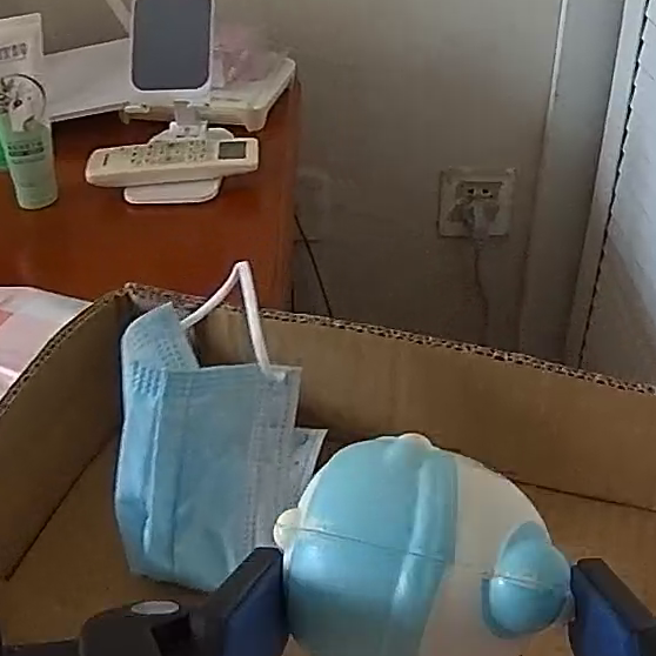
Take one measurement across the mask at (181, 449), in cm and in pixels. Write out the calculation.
Real size ≈ 6.9 cm
Opposite edges: (116, 482), (298, 392)
Apparent size = √((298 - 116)² + (482 - 392)²) = 203 px
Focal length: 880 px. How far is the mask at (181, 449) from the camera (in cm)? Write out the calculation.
Depth = focal length × real size / apparent size = 880 × 6.9 / 203 = 29.9 cm
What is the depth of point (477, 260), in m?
1.05
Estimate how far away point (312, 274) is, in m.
1.04
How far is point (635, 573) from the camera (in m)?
0.32
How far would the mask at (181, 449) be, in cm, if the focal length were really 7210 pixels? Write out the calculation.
Depth = focal length × real size / apparent size = 7210 × 6.9 / 203 = 245.1 cm
